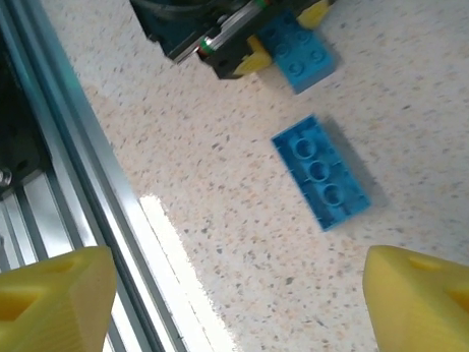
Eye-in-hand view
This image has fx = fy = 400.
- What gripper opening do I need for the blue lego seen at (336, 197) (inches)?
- 1.2 in
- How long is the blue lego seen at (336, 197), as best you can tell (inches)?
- 2.5 in
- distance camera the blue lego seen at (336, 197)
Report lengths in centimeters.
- 23.3 cm
